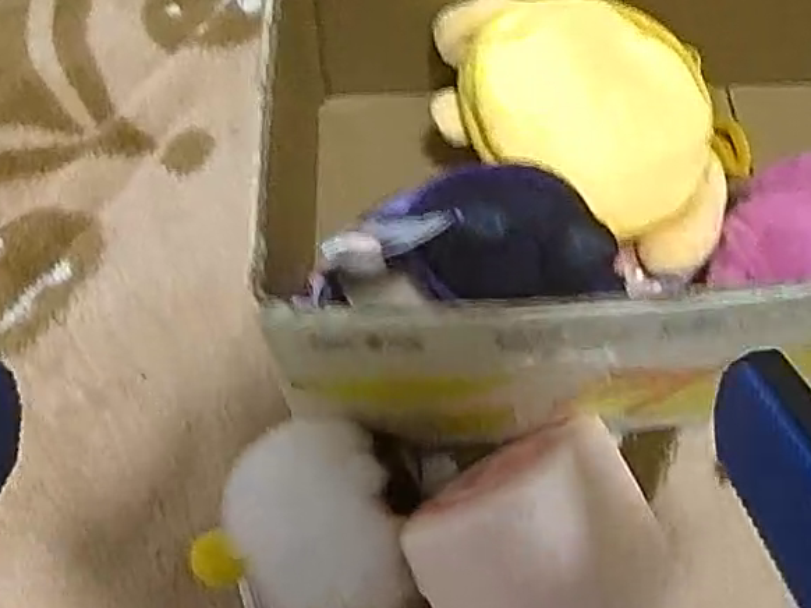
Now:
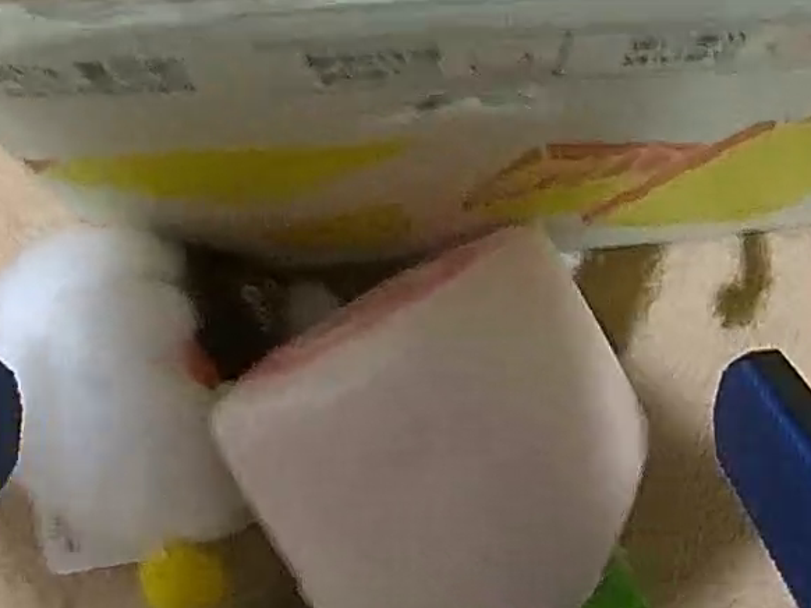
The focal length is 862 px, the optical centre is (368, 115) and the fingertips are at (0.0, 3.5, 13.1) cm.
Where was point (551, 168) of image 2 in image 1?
[609, 384]
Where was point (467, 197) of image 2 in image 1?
[555, 402]
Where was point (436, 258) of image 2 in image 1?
[527, 440]
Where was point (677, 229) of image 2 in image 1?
[690, 416]
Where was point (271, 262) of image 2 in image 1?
[422, 441]
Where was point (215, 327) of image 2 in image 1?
[394, 481]
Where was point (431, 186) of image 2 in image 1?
[535, 396]
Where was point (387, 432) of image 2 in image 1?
[511, 547]
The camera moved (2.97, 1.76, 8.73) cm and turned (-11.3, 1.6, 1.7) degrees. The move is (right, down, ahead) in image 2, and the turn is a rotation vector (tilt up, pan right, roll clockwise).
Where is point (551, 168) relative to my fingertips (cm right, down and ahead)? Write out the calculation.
Same point in image 1: (609, 384)
Lens distortion: too large to triangulate
Depth ≈ 13.7 cm
Right of the camera = (x - centre x) · depth / focal length = (551 - 368) · 13.7 / 862 = 2.9 cm
Down from the camera = (y - centre y) · depth / focal length = (168 - 115) · 13.7 / 862 = 0.8 cm
From the fingertips = (right, down, depth) - fingertips = (2.9, 0.8, 13.7) - (0.0, 3.5, 13.1) = (2.9, -2.7, 0.6) cm
Between the fingers? no
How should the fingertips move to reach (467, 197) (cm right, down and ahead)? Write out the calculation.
Same point in image 1: (555, 402)
Lens distortion: too large to triangulate
Depth ≈ 14.8 cm
Right of the camera = (x - centre x) · depth / focal length = (467 - 368) · 14.8 / 862 = 1.7 cm
Down from the camera = (y - centre y) · depth / focal length = (197 - 115) · 14.8 / 862 = 1.4 cm
From the fingertips = (right, down, depth) - fingertips = (1.7, 1.4, 14.8) - (0.0, 3.5, 13.1) = (1.7, -2.1, 1.7) cm
Between the fingers? no
